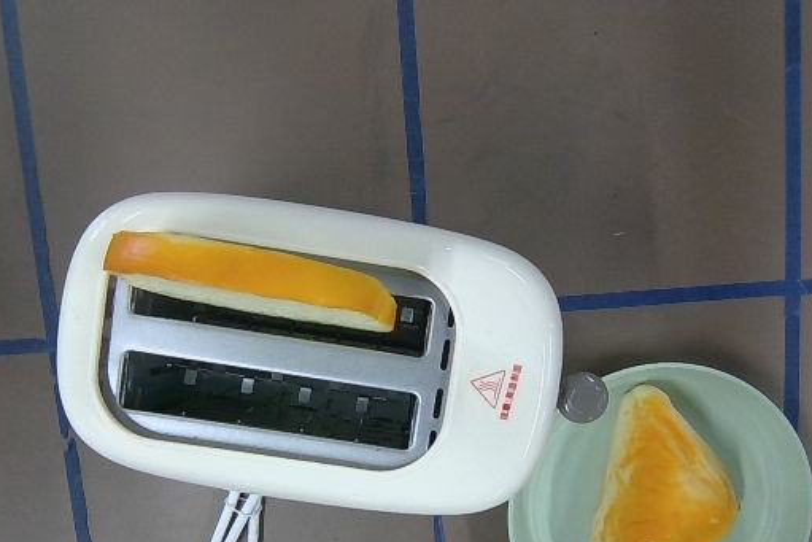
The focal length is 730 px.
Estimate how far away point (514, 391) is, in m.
0.320
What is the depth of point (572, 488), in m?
0.499
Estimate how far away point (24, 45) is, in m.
0.453
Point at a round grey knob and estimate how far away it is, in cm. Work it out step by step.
Pixel: (583, 398)
Edge pixels: (583, 372), (583, 421)
Size in pixels = 421 - 372 = 49 px
True size ≈ 2.4 cm
Depth = focal length × true size / size in pixels = 730 × 2.4 / 49 = 35.8 cm
